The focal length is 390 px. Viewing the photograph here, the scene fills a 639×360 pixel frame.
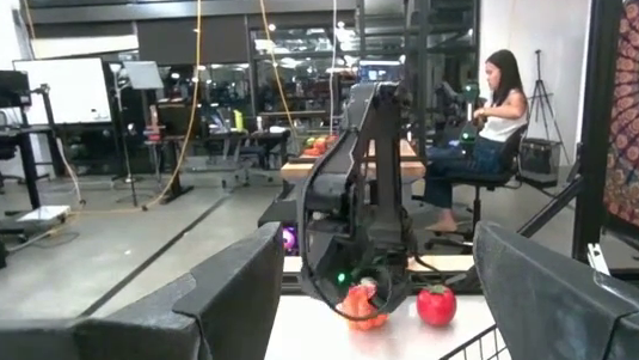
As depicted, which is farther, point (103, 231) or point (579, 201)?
point (103, 231)

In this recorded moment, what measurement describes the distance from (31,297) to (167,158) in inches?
95.73

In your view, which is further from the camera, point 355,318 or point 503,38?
point 503,38

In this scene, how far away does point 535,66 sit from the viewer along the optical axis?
4.479m

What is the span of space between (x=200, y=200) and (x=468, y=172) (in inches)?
128.02

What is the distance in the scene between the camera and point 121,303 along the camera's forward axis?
253.4 centimetres

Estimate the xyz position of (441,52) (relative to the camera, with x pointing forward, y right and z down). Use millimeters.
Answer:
(4822, 1559, -1634)

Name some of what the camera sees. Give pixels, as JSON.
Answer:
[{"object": "seated person", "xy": [495, 123]}]

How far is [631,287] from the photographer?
0.064 metres

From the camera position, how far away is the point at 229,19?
4.738 m

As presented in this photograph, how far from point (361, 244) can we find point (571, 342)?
0.473 metres

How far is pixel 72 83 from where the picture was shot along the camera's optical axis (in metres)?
4.232

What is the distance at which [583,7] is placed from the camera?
414.3 centimetres

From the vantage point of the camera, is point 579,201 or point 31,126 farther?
point 31,126

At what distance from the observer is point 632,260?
106.13 inches

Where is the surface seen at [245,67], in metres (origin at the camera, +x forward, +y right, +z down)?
(4.809, -0.906, -1.387)

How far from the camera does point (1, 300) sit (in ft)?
8.694

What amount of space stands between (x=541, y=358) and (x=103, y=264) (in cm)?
353.6
